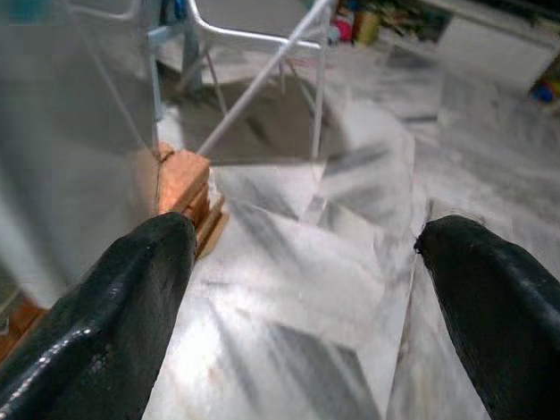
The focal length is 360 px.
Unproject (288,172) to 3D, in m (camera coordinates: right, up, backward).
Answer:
(0.029, 0.123, -1.202)

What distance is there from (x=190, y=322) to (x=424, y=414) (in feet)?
1.851

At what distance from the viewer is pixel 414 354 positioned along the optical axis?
89.1cm

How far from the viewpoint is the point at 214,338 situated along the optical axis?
31.93 inches

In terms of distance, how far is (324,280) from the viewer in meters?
0.962

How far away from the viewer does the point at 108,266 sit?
0.219 feet

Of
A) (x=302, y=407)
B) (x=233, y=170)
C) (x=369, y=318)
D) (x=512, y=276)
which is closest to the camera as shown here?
(x=512, y=276)

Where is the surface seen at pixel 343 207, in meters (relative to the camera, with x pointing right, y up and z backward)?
(0.201, 0.007, -1.153)

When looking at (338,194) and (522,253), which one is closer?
(522,253)

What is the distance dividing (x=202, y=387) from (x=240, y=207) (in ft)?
1.598

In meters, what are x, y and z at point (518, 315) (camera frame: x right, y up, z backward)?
(0.043, -0.019, -0.065)

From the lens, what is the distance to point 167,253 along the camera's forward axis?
0.263 ft

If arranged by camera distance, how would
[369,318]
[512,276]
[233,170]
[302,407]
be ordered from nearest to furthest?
[512,276]
[302,407]
[369,318]
[233,170]

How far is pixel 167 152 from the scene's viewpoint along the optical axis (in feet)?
2.788

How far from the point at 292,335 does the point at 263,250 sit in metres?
0.236

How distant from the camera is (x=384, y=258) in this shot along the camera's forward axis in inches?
41.57

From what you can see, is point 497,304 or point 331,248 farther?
point 331,248

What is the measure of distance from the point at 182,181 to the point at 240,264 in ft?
0.878

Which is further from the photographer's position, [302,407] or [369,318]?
[369,318]

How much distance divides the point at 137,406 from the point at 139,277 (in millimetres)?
27

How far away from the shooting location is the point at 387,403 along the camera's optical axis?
807mm

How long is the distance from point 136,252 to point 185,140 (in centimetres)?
118.0

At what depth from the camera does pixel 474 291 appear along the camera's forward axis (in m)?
0.077
